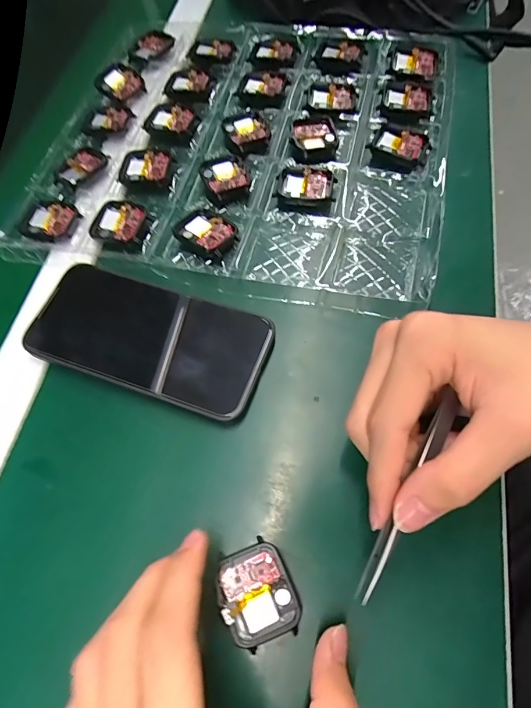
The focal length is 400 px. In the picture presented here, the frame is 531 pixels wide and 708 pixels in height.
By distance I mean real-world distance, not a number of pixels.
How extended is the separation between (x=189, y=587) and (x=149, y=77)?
476 mm

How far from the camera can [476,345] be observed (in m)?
0.182

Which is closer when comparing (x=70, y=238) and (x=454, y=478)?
(x=454, y=478)

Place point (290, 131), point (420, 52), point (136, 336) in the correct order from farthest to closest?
point (420, 52)
point (290, 131)
point (136, 336)

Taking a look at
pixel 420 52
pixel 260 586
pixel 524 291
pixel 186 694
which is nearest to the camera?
pixel 186 694

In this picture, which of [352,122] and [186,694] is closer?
[186,694]

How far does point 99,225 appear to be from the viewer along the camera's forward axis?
0.323 meters

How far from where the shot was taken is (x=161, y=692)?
125 millimetres

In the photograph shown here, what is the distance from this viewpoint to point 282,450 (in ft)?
0.788

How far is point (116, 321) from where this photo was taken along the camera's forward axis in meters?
0.273

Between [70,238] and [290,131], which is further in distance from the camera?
[290,131]

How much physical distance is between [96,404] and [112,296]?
77mm

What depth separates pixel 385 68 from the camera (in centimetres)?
39.9

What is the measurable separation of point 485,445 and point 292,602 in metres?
0.121

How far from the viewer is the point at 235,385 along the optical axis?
0.247 m

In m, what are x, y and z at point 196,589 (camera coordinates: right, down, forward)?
(-0.029, 0.099, 0.156)

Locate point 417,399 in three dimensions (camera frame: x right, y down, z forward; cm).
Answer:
(6.8, 2.1, 17.7)

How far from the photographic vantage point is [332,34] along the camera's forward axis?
0.419 meters

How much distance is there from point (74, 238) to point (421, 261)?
10.48 inches

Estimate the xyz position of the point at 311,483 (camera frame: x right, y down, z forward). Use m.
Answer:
(0.027, 0.077, 0.228)

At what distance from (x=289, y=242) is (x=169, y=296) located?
0.100m

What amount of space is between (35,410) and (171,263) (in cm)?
14.3

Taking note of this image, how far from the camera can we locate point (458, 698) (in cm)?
18.9
